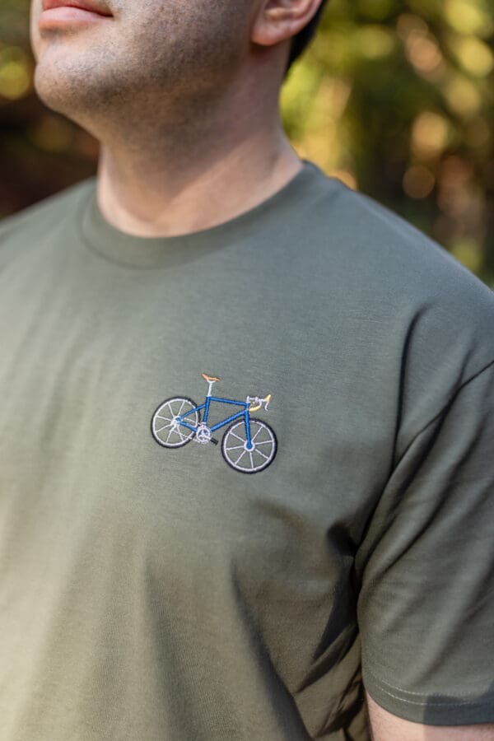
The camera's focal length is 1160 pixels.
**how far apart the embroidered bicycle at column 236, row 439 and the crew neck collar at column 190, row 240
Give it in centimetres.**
15.8 cm

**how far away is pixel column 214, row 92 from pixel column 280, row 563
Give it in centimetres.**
30.5 cm

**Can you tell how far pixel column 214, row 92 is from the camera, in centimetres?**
75.0 cm

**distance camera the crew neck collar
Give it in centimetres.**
76.1 cm

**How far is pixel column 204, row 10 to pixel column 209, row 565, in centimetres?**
33.5 cm

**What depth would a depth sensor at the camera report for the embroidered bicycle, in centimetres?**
66.9 cm

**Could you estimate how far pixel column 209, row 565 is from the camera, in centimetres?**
65.6 cm

